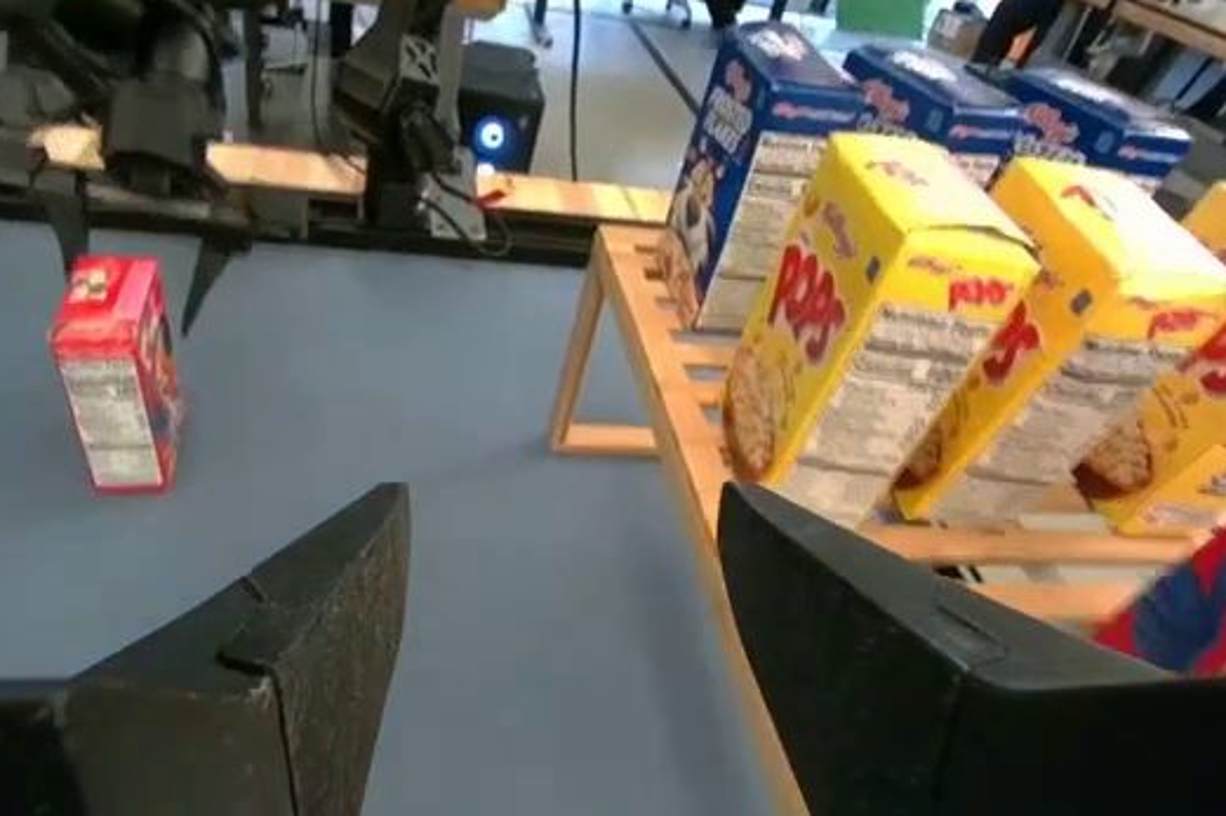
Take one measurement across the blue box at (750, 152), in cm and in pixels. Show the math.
Actual size ≈ 12.4 cm
Edges: (671, 290), (811, 48)
Size in pixels = √((811 - 671)² + (290 - 48)²) = 280 px
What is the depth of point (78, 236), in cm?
45.6
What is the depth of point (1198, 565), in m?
0.206
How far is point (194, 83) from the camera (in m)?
0.448
